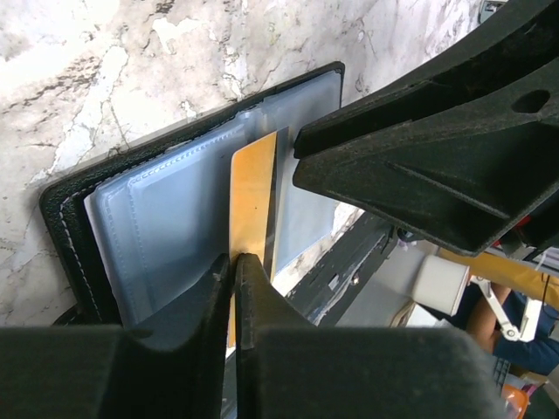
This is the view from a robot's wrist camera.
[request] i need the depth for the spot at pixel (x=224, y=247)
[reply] approximately 15.3 centimeters
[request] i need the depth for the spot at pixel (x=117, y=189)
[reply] approximately 9.9 centimeters
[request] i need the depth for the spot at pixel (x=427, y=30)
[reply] approximately 29.7 centimeters
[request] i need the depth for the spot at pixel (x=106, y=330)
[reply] approximately 3.2 centimeters
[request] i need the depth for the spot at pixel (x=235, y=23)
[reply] approximately 12.7 centimeters
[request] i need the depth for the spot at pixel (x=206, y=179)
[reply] approximately 12.9 centimeters
